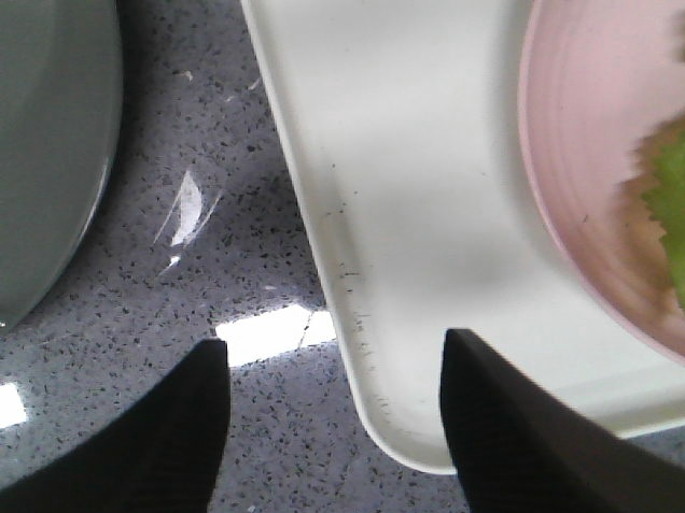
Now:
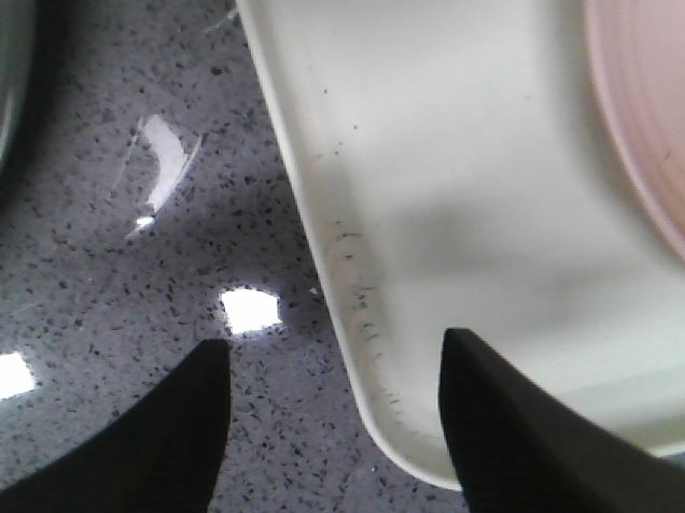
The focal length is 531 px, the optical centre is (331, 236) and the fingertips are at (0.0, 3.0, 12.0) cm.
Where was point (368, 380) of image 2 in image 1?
[364, 387]
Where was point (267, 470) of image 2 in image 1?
[283, 461]
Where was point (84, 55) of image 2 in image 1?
[150, 134]
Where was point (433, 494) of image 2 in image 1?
[414, 481]
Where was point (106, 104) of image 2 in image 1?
[165, 171]
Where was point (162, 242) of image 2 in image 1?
[205, 277]
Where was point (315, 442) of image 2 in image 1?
[321, 438]
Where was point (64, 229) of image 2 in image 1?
[128, 266]
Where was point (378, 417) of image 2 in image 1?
[372, 417]
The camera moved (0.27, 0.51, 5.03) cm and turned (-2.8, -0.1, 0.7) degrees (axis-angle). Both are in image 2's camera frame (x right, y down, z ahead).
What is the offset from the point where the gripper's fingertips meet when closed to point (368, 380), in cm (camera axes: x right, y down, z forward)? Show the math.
Match in image 1: (364, 387)
Lens distortion: small
Corrected for the turn = (364, 387) rotated by (2.8, 0.1, -0.7) degrees = (366, 359)
Disparity in y = 359 − 380 = -21 px
Pixels from centre = 359 − 236 = 123 px
Depth = (focal length × move down − pixels from centre × move ahead) / disparity = (531 × 0.51 − 123 × 5.03) / (-21) = (270.81 − 618.69) / (-21) = -347.88 / (-21) = 16.6 cm
Right of the camera = (x − centre x) × depth / focal length = (368 − 331) × 16.6 / 531 = 1.2 cm
Down from the camera = (y − centre y) × depth / focal length = (380 − 236) × 16.6 / 531 = 4.5 cm
From the fingertips = (right, down, depth) − fingertips = (1.2, 4.5, 16.6) − (0.0, 3.0, 12.0) = (1.2, 1.5, 4.6) cm
If I closed now, would that point be between the fingertips? no
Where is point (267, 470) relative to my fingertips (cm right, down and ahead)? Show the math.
Match in image 1: (283, 461)
Lens distortion: small
Corrected for the turn = (283, 461) rotated by (2.8, 0.1, -0.7) degrees = (287, 432)
Disparity in y = 432 − 470 = -38 px
Pixels from centre = 432 − 236 = 196 px
Depth = (focal length × move down − pixels from centre × move ahead) / disparity = (531 × 0.51 − 196 × 5.03) / (-38) = (270.81 − 985.88) / (-38) = -715.07 / (-38) = 18.8 cm
Right of the camera = (x − centre x) × depth / focal length = (267 − 331) × 18.8 / 531 = -2.3 cm
Down from the camera = (y − centre y) × depth / focal length = (470 − 236) × 18.8 / 531 = 8.3 cm
From the fingertips = (right, down, depth) − fingertips = (-2.3, 8.3, 18.8) − (0.0, 3.0, 12.0) = (-2.3, 5.3, 6.8) cm
If I closed now, would that point be between the fingertips? no
